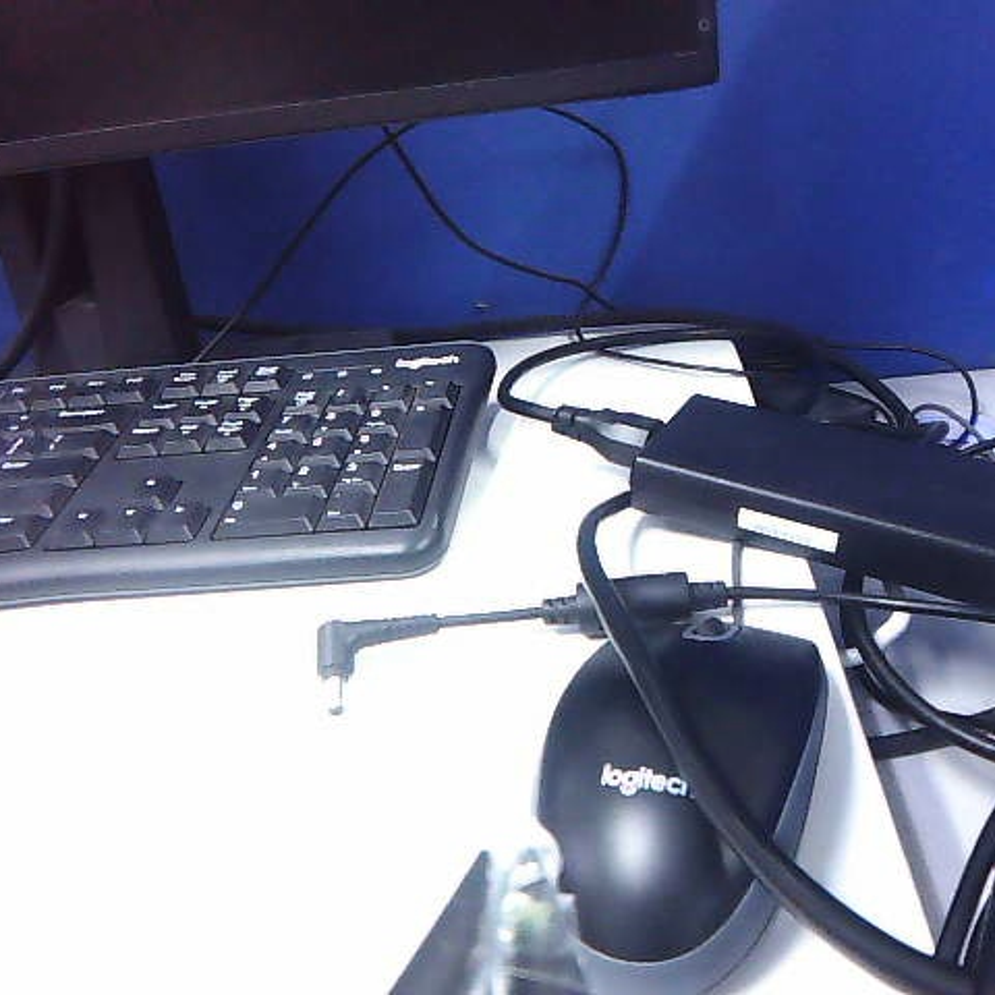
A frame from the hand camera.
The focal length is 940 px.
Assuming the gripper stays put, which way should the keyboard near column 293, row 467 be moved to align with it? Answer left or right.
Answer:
right
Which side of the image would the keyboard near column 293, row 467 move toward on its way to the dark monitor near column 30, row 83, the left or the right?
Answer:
left
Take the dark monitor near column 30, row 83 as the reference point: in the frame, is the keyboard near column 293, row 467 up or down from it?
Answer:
down
